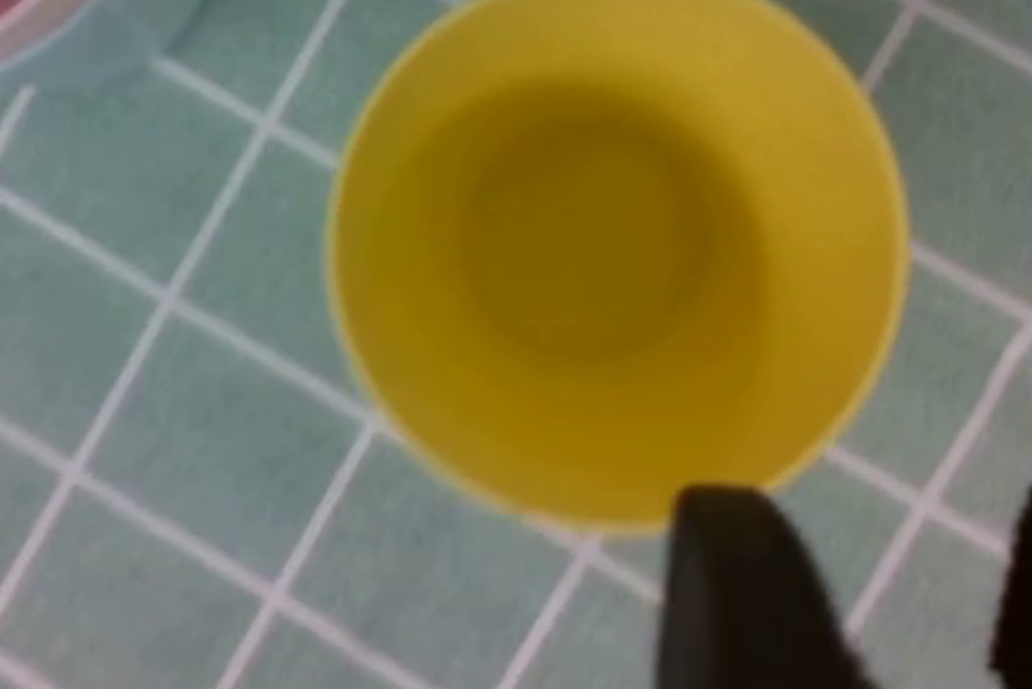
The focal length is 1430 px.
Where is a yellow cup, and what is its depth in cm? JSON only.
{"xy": [621, 214], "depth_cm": 28.9}
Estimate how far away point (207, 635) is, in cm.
30.0
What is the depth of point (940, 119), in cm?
28.4
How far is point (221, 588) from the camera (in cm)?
29.9
